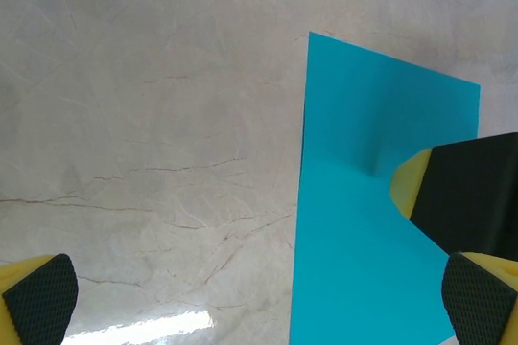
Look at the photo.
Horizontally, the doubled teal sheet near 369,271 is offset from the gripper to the right.
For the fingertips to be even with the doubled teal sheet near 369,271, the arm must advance 9.1 cm.
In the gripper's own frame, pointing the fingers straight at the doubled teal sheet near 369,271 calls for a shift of 6.6 cm to the right and 9.6 cm down.
